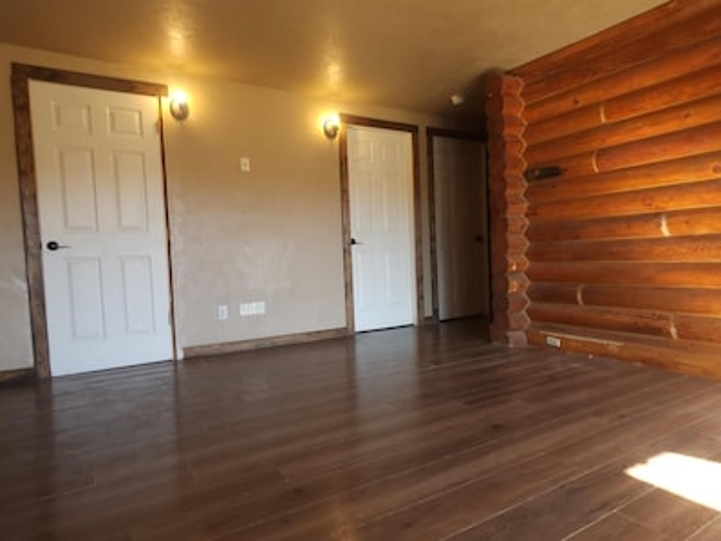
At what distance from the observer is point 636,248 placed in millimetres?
3310

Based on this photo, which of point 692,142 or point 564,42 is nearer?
point 692,142

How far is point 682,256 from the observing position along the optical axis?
120 inches

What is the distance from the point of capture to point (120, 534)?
156 cm

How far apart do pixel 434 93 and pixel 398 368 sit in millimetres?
2629

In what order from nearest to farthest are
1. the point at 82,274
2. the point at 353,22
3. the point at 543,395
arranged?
the point at 543,395
the point at 353,22
the point at 82,274

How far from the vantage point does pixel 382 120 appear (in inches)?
199

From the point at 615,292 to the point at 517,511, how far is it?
2.42 m

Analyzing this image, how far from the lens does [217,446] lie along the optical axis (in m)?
2.24

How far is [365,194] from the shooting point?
198 inches

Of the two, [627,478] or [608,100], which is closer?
[627,478]

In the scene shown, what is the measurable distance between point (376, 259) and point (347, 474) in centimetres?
338

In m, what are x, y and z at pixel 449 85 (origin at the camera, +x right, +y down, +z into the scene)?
(0.80, -1.65, 4.42)

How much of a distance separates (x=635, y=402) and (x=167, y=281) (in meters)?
3.41

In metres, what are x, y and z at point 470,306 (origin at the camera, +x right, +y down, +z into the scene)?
(1.32, 0.43, 5.84)

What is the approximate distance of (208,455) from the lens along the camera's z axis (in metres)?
2.14

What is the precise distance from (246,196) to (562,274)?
8.90 feet

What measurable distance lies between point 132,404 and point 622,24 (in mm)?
3839

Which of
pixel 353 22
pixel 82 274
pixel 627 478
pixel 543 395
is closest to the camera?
pixel 627 478

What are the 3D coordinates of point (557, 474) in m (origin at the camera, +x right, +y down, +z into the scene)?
(0.71, 0.73, 1.75)

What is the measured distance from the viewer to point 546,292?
3984 millimetres

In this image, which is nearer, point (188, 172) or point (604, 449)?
point (604, 449)

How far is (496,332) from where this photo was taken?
4190 mm
